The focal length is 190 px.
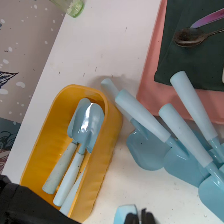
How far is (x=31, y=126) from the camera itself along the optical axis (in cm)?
58.2

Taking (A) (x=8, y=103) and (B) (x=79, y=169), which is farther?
(A) (x=8, y=103)

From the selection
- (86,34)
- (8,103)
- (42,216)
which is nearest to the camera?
(42,216)

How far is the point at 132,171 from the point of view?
1.109 feet

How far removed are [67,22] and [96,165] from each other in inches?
19.12

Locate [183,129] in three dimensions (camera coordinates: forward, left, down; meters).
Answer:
(0.268, -0.106, 0.024)

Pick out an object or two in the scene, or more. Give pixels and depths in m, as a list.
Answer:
- yellow box (47, 128): 0.429 m

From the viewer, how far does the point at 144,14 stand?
1.449ft

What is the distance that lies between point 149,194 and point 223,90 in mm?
193

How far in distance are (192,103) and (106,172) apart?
20.4cm

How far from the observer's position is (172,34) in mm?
359

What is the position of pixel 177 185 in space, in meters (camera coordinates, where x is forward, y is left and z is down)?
(0.282, -0.102, 0.105)

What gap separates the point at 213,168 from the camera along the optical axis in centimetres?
24.1

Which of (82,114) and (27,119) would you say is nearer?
(82,114)

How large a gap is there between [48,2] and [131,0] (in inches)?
13.87

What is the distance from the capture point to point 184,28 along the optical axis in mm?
337

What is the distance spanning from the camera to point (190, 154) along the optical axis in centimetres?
28.0

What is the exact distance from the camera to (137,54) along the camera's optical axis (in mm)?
416
